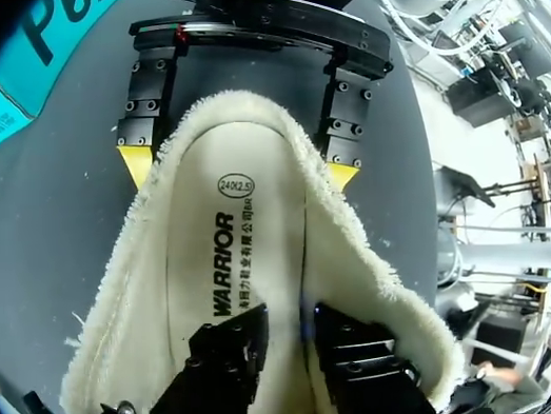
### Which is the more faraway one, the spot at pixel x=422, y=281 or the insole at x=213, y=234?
The spot at pixel x=422, y=281

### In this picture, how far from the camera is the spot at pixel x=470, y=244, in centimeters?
62.4 cm

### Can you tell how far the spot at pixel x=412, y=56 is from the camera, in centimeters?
111.3 cm

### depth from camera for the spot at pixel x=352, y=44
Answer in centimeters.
7.8 cm

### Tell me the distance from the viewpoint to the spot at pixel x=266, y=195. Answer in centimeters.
10.6 cm

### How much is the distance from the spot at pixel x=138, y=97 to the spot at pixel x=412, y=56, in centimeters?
180.7 cm

